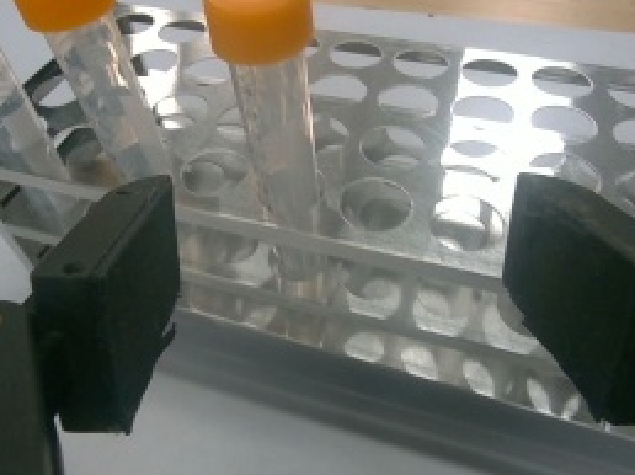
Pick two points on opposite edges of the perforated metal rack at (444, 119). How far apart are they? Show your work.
Physical size ≈ 11.1 cm
Edge pixels: (440, 380), (484, 53)
Apparent size = √((484 − 440)² + (380 − 53)²) = 330 px
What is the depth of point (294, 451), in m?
0.171
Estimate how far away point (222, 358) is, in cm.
19.5
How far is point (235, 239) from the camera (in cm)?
15.5
